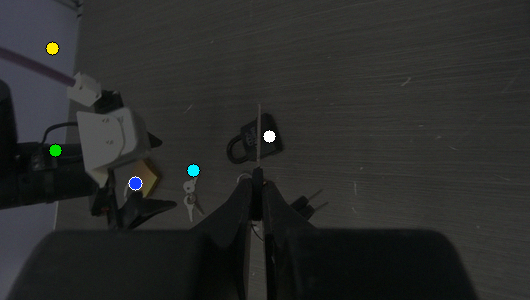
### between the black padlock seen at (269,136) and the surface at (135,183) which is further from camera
The surface at (135,183).

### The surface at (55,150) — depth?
25.7 cm.

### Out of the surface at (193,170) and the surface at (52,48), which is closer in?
The surface at (193,170).

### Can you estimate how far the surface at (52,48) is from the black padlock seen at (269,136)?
74.7 cm.

